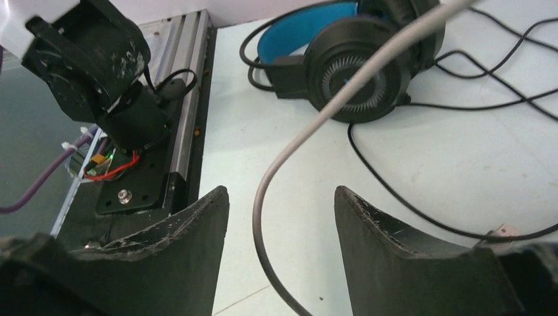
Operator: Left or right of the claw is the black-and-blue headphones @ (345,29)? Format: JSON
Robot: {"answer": "right"}
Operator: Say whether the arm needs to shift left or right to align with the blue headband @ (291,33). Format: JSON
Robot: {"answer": "right"}
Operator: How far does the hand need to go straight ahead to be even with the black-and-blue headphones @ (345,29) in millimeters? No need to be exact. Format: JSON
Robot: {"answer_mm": 153}
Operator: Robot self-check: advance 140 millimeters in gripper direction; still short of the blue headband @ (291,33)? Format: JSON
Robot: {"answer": true}
